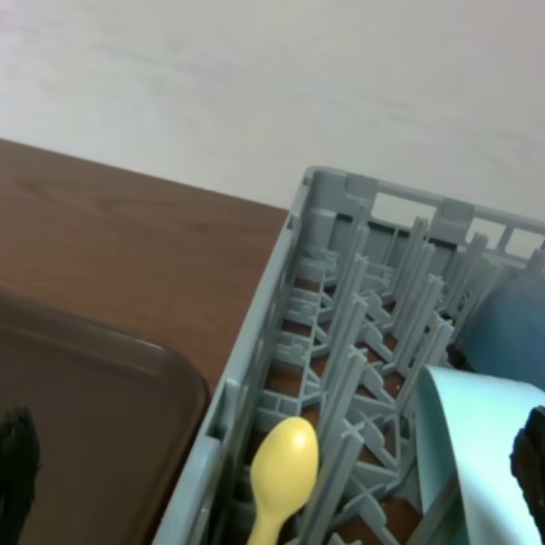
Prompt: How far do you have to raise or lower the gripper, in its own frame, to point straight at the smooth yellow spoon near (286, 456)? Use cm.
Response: 11.5 centimeters down

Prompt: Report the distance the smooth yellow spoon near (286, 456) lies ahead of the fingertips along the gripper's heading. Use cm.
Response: around 11.2 centimeters

